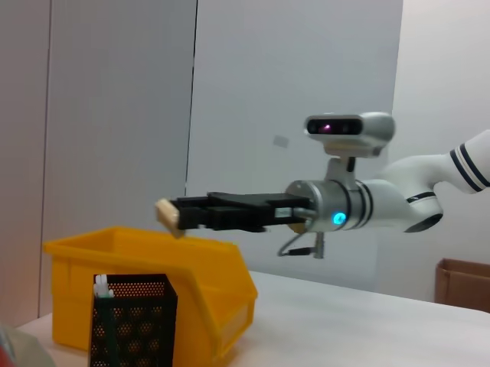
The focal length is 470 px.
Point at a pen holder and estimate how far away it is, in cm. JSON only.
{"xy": [134, 322], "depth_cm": 40.7}
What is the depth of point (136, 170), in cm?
81.2
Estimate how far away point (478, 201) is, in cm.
261.3
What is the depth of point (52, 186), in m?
0.627
